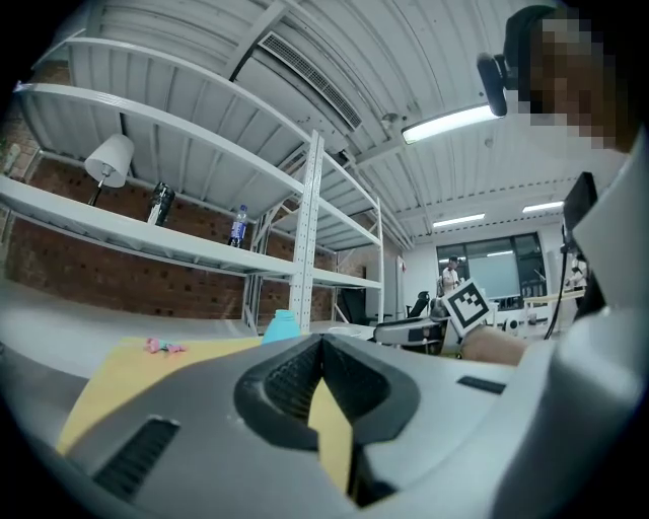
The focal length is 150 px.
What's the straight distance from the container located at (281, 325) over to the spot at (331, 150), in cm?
200.4 cm.
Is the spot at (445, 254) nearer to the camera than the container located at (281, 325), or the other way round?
The container located at (281, 325).
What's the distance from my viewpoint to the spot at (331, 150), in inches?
63.4 in.
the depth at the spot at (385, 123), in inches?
45.0 in.
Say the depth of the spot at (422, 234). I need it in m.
4.433 m.
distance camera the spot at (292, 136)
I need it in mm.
826 mm.
